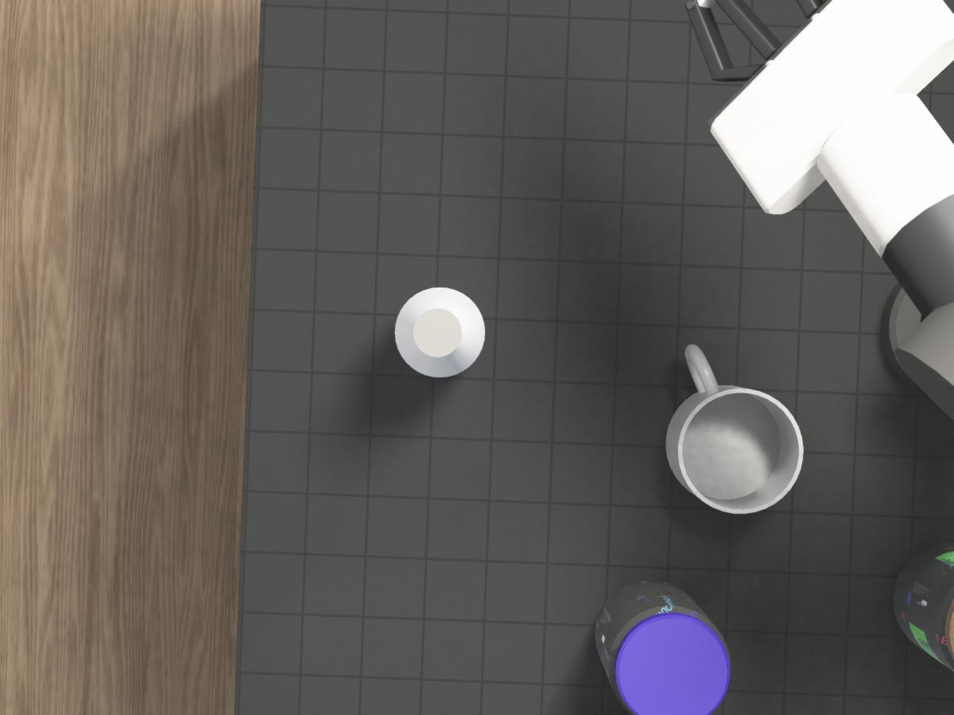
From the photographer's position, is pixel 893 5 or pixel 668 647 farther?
pixel 668 647

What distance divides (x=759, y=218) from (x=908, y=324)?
13.4 cm

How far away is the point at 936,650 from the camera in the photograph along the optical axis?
121.5 cm

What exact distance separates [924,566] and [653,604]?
216 millimetres

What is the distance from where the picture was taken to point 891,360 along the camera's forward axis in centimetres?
130.8

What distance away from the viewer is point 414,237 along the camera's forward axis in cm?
131.9

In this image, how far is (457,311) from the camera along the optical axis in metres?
1.15

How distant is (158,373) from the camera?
7.155 ft

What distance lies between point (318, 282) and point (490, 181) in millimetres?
148

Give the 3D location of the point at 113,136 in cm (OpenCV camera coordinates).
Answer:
(-44.6, -27.1, 217.6)

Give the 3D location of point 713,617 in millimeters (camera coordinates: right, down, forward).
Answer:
(176, 194, 1324)

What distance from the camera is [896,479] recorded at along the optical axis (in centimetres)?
132.3

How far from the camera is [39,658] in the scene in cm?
218.6

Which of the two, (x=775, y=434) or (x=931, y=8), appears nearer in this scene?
(x=931, y=8)

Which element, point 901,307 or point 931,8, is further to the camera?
point 901,307

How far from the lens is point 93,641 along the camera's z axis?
2186mm

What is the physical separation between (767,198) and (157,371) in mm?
1386

